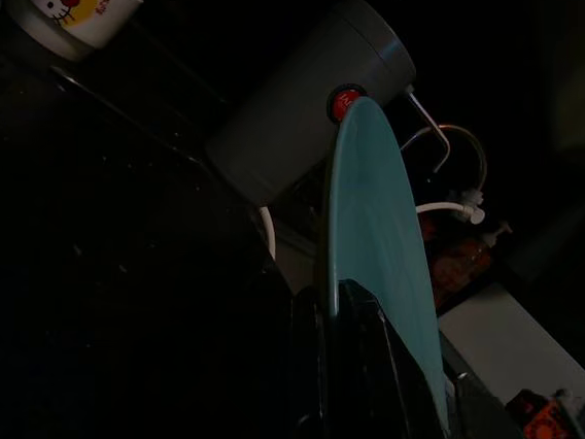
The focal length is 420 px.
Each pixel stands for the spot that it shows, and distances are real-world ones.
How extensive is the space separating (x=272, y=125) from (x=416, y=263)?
250 millimetres

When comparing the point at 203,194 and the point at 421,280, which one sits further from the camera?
the point at 203,194

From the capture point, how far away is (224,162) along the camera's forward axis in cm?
45.1

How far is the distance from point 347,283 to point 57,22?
31.9 centimetres

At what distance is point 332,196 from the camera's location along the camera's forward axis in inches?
4.27

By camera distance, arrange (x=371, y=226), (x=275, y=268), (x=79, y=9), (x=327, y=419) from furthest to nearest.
1. (x=275, y=268)
2. (x=79, y=9)
3. (x=371, y=226)
4. (x=327, y=419)

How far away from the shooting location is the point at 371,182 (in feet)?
0.69

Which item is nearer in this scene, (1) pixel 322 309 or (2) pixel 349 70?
(1) pixel 322 309

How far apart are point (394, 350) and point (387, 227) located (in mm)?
148

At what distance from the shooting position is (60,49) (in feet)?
1.06

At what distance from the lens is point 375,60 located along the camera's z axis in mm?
412

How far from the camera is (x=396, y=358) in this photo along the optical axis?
0.250ft

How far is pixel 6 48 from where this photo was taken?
29.3 centimetres

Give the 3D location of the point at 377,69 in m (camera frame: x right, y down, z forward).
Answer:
(0.086, -0.152, 0.417)

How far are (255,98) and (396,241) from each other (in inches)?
10.87

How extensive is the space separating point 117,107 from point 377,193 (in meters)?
0.26

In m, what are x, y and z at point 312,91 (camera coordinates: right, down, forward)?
(0.020, -0.132, 0.425)

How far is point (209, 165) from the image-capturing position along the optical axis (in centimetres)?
45.1

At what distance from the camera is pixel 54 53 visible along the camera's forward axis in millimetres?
333

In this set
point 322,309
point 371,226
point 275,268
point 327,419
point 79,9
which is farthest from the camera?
point 275,268

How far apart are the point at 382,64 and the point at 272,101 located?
0.12 m

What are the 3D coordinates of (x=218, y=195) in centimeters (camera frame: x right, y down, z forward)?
(-7.4, -2.4, 41.6)

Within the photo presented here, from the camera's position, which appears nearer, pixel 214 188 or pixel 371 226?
pixel 371 226
